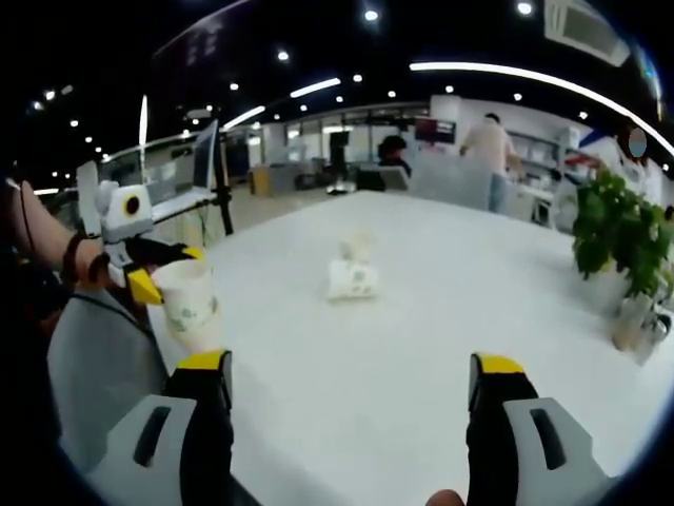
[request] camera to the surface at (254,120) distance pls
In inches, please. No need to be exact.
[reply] 188 inches
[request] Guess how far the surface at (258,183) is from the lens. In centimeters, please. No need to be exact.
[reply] 497 centimeters
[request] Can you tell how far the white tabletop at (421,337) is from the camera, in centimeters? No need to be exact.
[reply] 29 centimeters
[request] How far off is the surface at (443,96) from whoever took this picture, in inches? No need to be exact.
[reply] 151 inches
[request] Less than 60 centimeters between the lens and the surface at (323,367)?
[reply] yep
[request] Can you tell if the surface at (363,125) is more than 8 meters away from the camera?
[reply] nope
